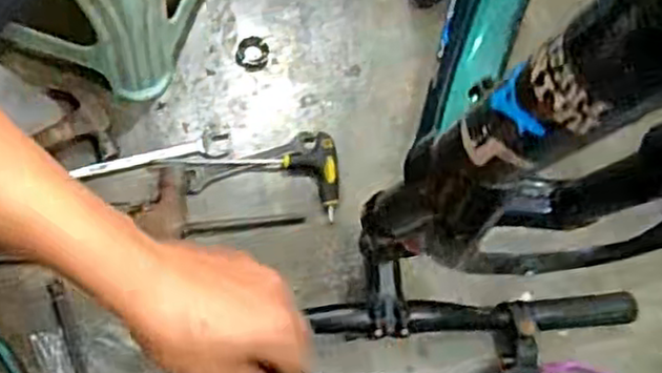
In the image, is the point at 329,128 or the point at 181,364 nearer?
the point at 181,364

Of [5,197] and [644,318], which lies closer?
[5,197]

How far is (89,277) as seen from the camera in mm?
377

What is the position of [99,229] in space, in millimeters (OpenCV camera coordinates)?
(-123, 23, 381)

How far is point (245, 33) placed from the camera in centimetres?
89.7

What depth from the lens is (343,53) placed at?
3.010 ft

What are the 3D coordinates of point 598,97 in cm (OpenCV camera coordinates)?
(7.9, -2.8, 23.5)

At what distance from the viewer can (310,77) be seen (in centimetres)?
89.6

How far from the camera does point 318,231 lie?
2.703ft

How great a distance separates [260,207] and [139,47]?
0.725ft

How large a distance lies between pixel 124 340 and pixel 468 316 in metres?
0.345

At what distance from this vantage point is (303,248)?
2.670 feet

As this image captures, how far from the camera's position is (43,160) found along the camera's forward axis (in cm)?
36.9

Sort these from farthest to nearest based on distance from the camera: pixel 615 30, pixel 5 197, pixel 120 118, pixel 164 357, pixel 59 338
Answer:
pixel 120 118, pixel 59 338, pixel 164 357, pixel 5 197, pixel 615 30

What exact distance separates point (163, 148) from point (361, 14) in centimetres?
31.4

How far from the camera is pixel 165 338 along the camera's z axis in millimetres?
398

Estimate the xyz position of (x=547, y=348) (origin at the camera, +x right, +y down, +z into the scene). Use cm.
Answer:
(21.8, 16.4, 82.4)

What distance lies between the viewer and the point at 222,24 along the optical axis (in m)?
0.894

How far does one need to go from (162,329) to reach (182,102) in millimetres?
495

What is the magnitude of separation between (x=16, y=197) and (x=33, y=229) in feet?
0.063

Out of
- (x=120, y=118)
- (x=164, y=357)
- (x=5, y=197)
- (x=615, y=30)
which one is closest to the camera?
(x=615, y=30)

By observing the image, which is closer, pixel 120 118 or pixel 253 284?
pixel 253 284

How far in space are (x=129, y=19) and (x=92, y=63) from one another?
0.100 metres
